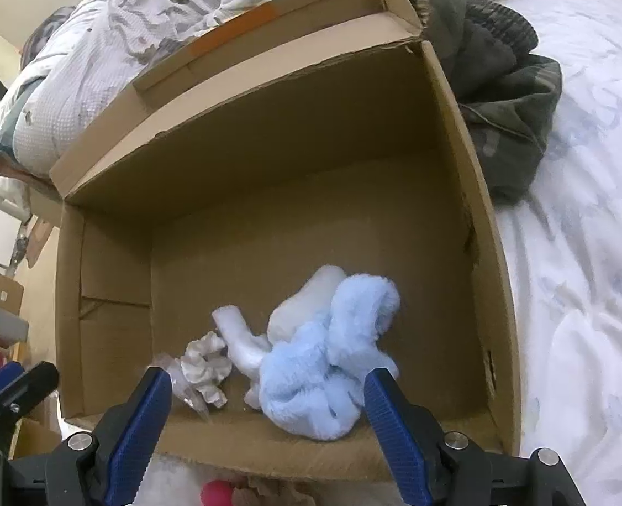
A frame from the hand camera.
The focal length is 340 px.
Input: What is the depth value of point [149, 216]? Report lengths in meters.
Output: I'd estimate 0.290 m.
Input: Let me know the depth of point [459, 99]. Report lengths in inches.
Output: About 8.3 in.
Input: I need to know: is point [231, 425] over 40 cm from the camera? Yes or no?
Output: no
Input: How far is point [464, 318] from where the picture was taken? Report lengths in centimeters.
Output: Point [464, 318] sits about 19.5 cm away.
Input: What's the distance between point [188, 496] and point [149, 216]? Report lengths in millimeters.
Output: That's roughly 253 mm.
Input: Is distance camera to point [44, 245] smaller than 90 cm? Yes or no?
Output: no
